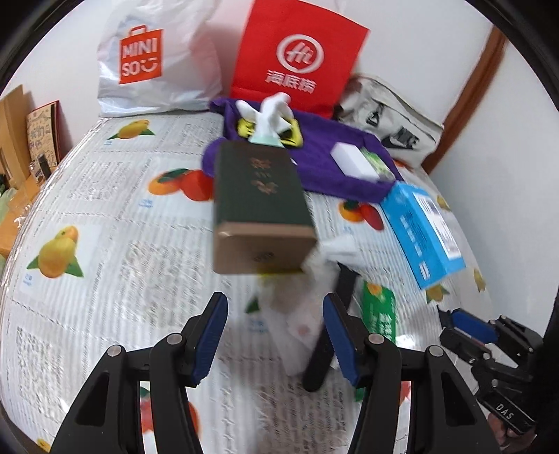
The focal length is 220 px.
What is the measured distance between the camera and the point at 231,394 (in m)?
0.132

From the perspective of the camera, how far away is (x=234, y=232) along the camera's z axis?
0.468ft

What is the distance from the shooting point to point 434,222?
252 mm

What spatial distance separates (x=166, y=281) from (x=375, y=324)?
20.2 cm

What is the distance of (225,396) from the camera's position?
130 millimetres

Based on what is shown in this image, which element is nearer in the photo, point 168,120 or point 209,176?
point 209,176

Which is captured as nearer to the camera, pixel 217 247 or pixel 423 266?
pixel 217 247

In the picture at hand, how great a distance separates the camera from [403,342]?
197 mm

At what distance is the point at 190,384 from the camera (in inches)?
2.43

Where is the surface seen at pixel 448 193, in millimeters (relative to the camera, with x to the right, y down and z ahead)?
(629, -181, 580)

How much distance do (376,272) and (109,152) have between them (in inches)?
16.06

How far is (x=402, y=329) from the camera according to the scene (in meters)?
0.205

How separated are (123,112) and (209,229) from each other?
12.96 inches

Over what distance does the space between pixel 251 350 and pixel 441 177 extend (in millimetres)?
851

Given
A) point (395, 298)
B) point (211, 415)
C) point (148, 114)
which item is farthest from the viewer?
point (148, 114)

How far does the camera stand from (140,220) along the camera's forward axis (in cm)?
18.9

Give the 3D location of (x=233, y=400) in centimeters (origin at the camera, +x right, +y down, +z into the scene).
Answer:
(-3.2, 12.0, 13.0)

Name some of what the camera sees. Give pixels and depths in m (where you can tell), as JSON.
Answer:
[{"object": "purple cloth", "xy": [335, 168]}, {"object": "blue tissue box", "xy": [422, 230], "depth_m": 0.243}, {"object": "crumpled white sock", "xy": [314, 299], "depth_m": 0.198}, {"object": "Miniso bag", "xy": [154, 59]}, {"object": "green tissue packet", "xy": [381, 314], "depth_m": 0.196}, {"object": "dark green box", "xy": [258, 195], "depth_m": 0.166}]
